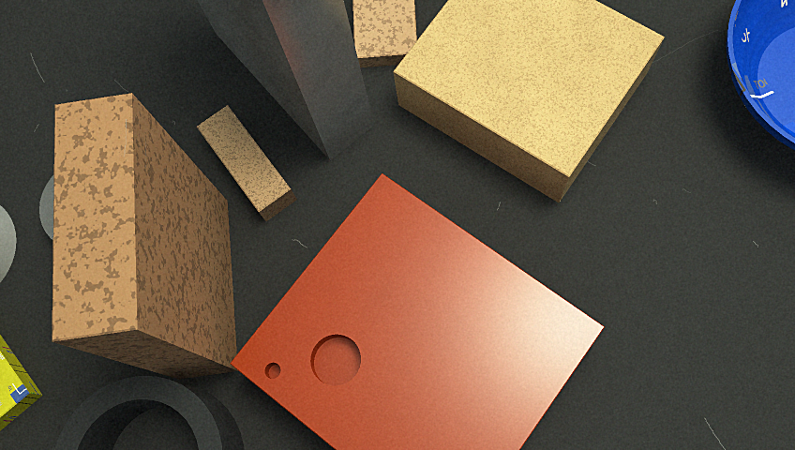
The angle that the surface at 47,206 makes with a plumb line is 90 degrees.
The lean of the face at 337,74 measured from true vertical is 0 degrees.
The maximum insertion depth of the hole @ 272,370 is 1.0 centimetres.
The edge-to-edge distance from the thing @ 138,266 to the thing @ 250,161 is 1.3 centimetres.
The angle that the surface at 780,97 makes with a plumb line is 90 degrees.
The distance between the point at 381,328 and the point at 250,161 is 15.5 centimetres.
